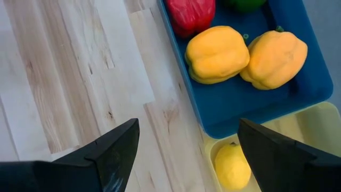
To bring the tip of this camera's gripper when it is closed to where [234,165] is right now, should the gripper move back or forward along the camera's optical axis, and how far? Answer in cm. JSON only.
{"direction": "forward", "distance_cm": 12.5}

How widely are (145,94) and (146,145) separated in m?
0.079

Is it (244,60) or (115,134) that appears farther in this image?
(244,60)

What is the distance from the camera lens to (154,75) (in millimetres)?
278

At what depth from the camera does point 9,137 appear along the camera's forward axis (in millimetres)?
254

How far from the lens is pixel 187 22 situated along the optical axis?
0.229 metres

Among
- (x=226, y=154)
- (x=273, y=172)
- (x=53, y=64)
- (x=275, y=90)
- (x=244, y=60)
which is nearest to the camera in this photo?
(x=273, y=172)

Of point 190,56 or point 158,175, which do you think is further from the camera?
point 158,175

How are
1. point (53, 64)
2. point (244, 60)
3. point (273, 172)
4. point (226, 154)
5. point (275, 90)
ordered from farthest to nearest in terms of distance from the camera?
1. point (275, 90)
2. point (53, 64)
3. point (226, 154)
4. point (244, 60)
5. point (273, 172)

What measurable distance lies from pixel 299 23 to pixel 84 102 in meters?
0.337

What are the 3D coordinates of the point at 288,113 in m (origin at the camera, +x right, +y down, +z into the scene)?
(0.149, 0.020, 0.221)

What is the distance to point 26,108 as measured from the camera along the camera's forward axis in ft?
0.849

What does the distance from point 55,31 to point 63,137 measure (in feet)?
0.543

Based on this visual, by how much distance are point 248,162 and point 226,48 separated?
15.6 cm

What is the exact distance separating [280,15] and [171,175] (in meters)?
0.303

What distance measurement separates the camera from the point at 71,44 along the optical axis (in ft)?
0.886

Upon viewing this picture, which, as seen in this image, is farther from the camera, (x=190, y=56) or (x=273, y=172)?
(x=190, y=56)

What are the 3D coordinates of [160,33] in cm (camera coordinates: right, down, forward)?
(-2.1, -10.6, 28.3)

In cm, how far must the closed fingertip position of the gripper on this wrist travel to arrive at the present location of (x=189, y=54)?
14.1

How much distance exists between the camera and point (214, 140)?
27.6cm

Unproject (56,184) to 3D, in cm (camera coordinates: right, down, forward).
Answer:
(-2.9, 2.1, 4.2)

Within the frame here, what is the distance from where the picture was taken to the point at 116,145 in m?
0.073

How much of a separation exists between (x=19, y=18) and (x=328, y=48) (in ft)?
1.711

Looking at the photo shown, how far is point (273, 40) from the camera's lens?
8.78 inches

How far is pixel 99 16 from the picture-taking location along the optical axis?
0.277 meters

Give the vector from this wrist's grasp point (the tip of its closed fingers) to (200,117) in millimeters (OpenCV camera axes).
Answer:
(23, 6, 107)

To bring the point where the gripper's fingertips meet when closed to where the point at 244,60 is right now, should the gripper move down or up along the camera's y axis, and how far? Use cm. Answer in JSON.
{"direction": "up", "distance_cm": 6.7}
